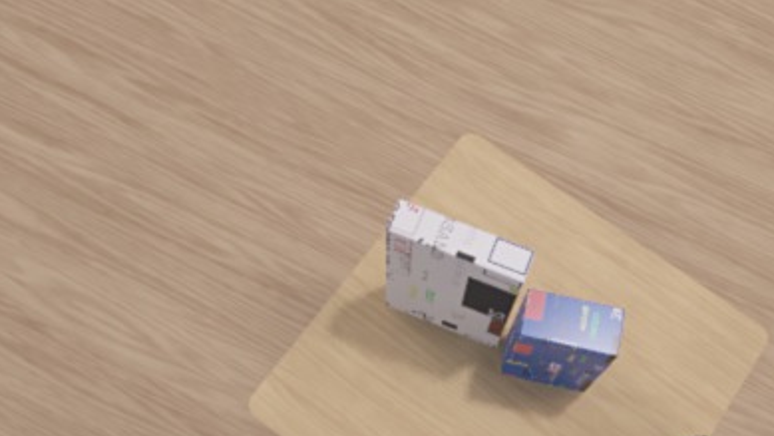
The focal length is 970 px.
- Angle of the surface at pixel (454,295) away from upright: 0°
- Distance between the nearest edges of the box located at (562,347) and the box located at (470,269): 0.5 cm
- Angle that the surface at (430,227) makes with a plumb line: 90°
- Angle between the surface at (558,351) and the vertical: 2°
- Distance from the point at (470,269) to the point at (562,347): 8.4 cm
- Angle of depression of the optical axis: 68°
